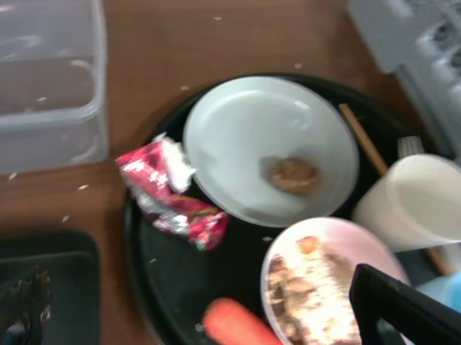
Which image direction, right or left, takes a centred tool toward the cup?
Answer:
right
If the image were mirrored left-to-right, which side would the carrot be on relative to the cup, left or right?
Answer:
right
